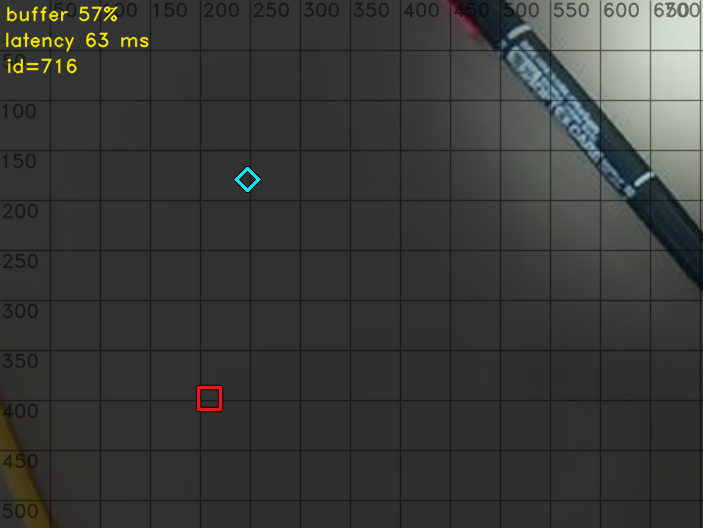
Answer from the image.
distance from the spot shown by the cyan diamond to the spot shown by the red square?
0.063 meters
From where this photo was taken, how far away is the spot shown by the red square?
0.276 meters
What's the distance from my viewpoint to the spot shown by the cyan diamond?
0.284 meters
